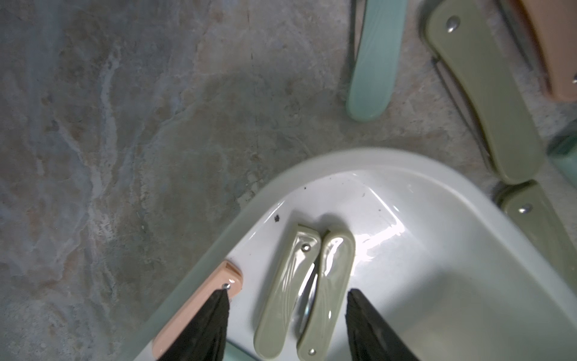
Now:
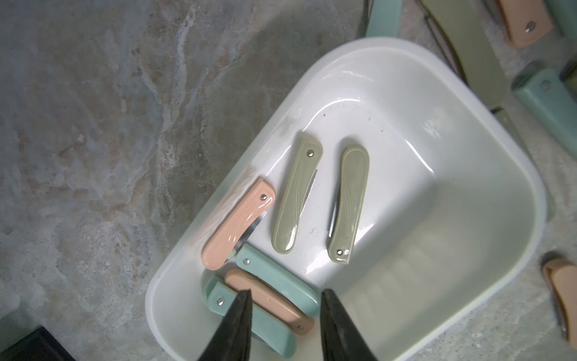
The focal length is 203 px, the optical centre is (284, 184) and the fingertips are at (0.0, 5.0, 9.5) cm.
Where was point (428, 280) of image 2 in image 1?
out of view
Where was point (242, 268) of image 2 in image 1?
out of view
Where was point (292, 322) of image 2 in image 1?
out of view
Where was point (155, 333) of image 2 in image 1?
out of view
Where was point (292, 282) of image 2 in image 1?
out of view
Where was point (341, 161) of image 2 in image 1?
[321, 246]
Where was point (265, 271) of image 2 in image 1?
out of view
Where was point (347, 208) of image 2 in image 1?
[324, 304]
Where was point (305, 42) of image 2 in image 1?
[270, 90]
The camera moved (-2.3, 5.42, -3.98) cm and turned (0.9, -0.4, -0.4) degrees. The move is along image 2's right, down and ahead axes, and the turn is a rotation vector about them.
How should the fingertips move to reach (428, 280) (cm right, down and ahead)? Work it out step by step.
Same point in image 1: out of view, so can't triangulate
Estimated depth ≈ 16.1 cm
Right of the camera ≈ 11.5 cm
Down from the camera ≈ 7.2 cm
From the fingertips = (right, down, depth) - fingertips = (11.5, 7.2, 16.1) - (0.0, 5.0, 9.5) = (11.5, 2.2, 6.6) cm
Between the fingers? no
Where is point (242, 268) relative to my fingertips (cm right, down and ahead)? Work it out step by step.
Same point in image 1: out of view, so can't triangulate
Estimated depth ≈ 19.4 cm
Right of the camera ≈ -4.0 cm
Down from the camera ≈ 7.5 cm
From the fingertips = (right, down, depth) - fingertips = (-4.0, 7.5, 19.4) - (0.0, 5.0, 9.5) = (-4.0, 2.5, 9.9) cm
Between the fingers? no
